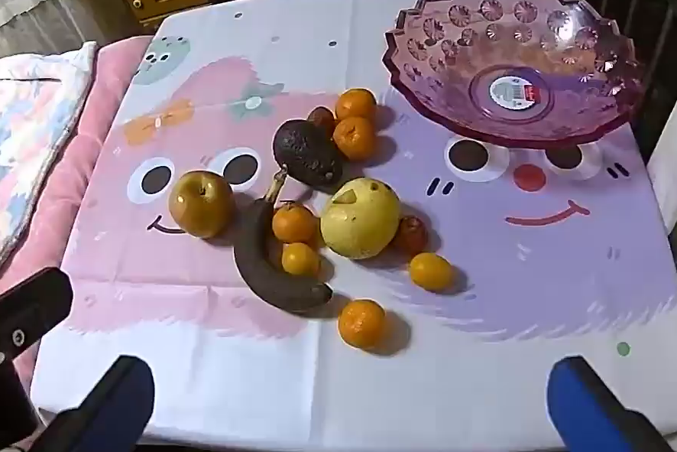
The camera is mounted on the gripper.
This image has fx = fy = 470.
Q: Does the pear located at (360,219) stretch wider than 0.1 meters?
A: Nope.
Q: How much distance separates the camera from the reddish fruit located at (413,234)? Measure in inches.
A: 16 inches.
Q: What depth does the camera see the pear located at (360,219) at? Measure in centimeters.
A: It's 37 centimeters away.
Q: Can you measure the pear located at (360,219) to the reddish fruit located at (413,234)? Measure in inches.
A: Roughly 2 inches.
